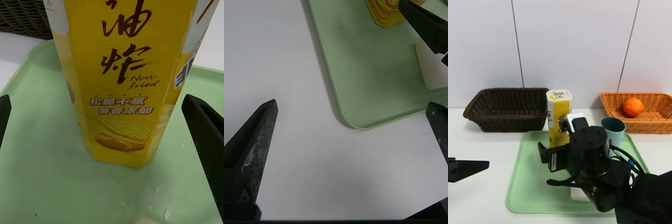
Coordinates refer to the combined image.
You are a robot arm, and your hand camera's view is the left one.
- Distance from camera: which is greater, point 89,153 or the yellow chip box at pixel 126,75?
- Point 89,153
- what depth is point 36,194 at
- 18.0 cm
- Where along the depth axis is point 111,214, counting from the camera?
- 17.4 cm
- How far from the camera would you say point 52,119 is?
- 21.8 cm
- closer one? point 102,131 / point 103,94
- Point 103,94
